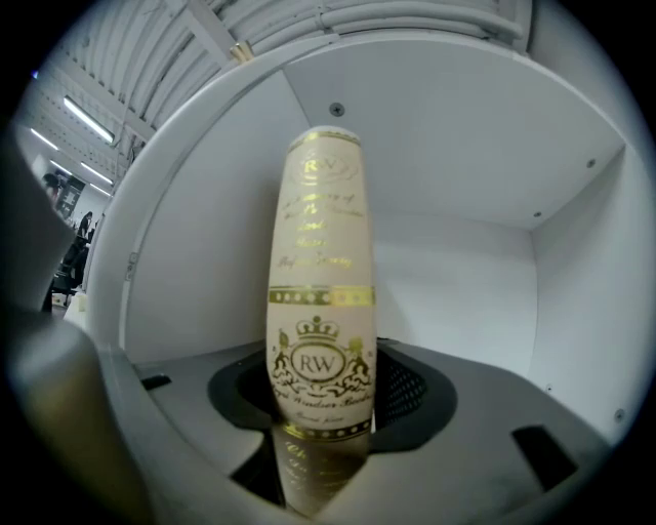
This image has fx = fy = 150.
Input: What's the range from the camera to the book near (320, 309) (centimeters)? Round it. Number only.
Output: 6
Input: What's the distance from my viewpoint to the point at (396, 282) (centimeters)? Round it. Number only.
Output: 24
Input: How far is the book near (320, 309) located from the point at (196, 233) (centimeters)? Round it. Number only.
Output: 7
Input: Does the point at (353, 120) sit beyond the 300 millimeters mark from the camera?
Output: No
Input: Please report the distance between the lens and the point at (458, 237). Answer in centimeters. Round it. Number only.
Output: 22
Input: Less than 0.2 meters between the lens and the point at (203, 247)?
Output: Yes
